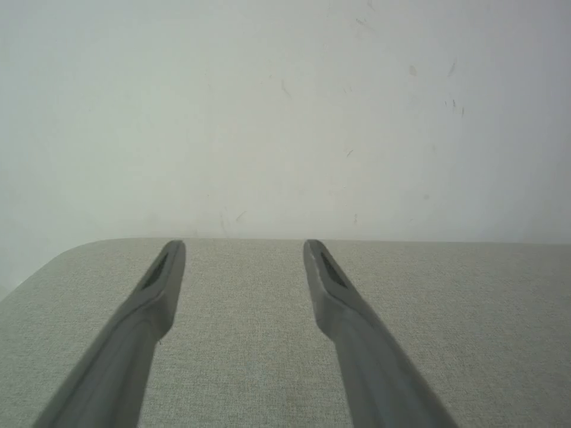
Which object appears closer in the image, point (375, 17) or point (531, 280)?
point (531, 280)

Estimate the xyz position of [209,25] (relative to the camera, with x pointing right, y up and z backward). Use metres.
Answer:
(-0.117, 0.290, -0.426)

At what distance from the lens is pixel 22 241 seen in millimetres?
566

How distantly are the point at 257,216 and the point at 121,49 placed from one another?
0.367m

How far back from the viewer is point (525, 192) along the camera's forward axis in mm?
579

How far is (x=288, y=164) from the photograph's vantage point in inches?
20.90

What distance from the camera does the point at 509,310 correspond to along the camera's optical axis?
0.299 meters

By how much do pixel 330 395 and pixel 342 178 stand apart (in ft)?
1.270

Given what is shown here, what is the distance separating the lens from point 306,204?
567 millimetres

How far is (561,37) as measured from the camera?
1.534ft

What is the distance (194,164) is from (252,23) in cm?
25.0

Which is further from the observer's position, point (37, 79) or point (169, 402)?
point (37, 79)

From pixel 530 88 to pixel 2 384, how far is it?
0.783m

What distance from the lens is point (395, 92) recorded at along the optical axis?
0.488m

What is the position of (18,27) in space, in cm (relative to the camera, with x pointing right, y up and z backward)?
(-42.6, 30.0, -39.8)

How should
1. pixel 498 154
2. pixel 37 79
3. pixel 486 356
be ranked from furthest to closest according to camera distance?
pixel 498 154 → pixel 37 79 → pixel 486 356

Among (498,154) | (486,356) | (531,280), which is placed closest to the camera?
(486,356)

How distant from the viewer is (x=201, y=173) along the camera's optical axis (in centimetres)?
52.8

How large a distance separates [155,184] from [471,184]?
589 millimetres

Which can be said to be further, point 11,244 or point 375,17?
point 11,244

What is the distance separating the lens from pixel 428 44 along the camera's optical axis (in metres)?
0.462

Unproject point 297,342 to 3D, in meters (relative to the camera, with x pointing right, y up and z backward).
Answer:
(0.010, -0.116, -0.269)

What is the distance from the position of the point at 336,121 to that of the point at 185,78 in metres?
0.261
